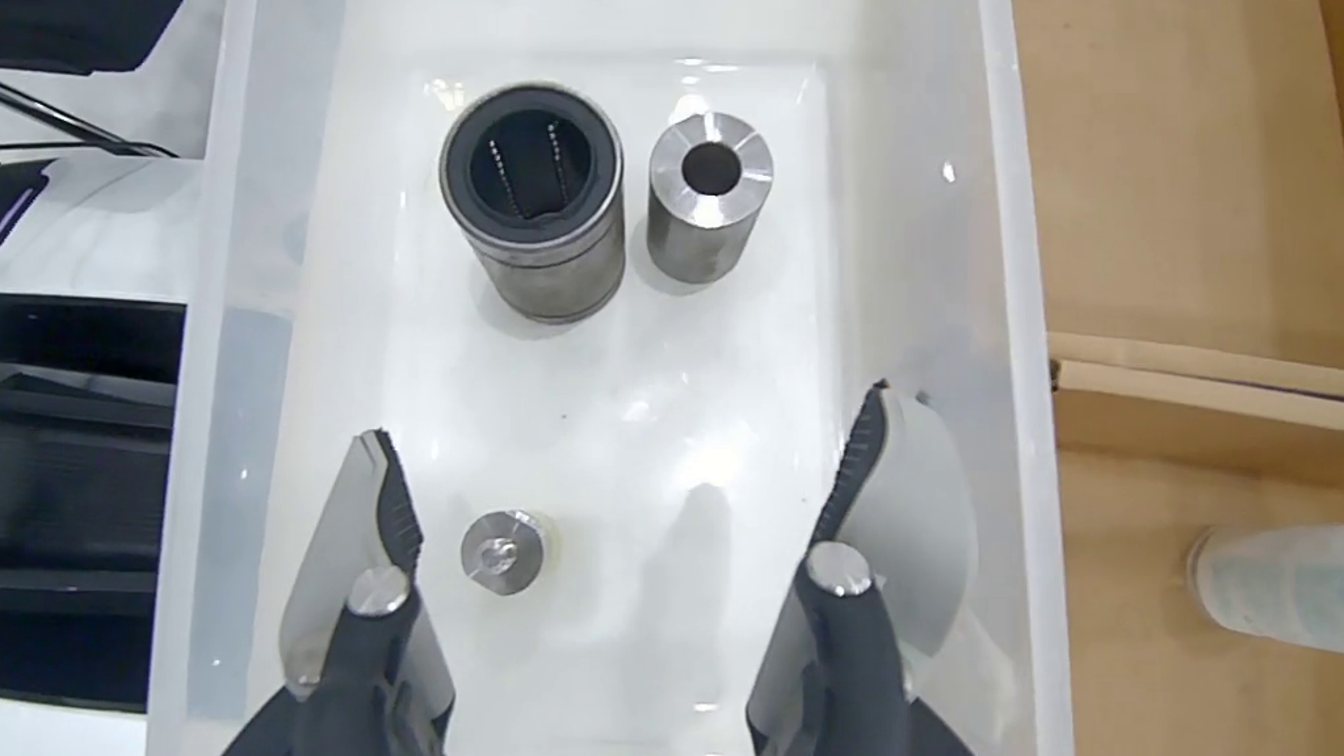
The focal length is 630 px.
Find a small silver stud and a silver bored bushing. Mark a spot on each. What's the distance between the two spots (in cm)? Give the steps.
Small silver stud: at (503, 550), depth: about 19.1 cm
Silver bored bushing: at (710, 197), depth: about 19.2 cm
Gap in the image plane: about 12.5 cm
Depth gap = 19.2 - 19.1 = 0.1 cm
Straight-line distance = sqrt(gap in the image plane^2 + depth gap^2) = sqrt(12.5^2 + 0.1^2) = 12.5 cm
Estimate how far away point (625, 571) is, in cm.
23.0
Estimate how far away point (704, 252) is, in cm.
21.1
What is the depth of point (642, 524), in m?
0.23
